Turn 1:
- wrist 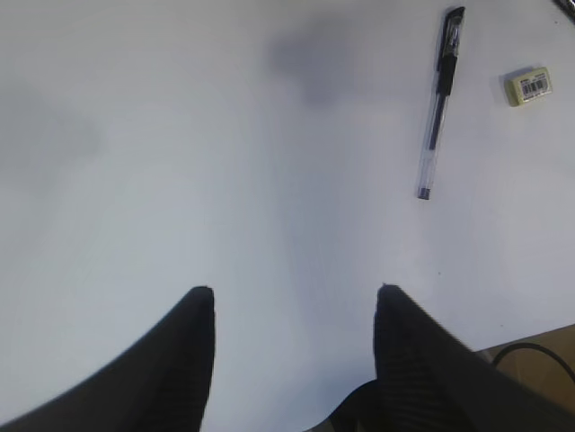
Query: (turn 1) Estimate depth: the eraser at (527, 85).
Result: 357 millimeters.
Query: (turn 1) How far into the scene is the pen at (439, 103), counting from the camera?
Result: 354 millimeters.
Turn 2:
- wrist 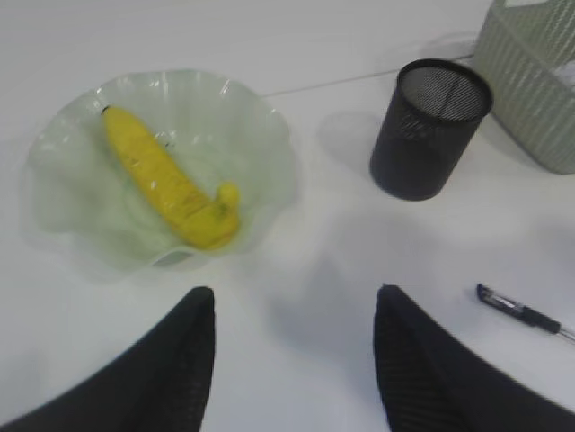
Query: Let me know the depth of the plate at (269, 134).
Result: 417 millimeters.
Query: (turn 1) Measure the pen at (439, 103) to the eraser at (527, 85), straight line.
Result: 73 millimeters.
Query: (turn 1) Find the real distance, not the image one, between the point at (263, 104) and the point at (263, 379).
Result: 213 millimeters.
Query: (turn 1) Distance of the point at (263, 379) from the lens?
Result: 348 millimeters.
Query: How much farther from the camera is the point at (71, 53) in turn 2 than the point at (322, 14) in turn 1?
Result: 191 millimeters.
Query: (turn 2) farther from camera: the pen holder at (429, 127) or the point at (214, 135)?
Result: The point at (214, 135).
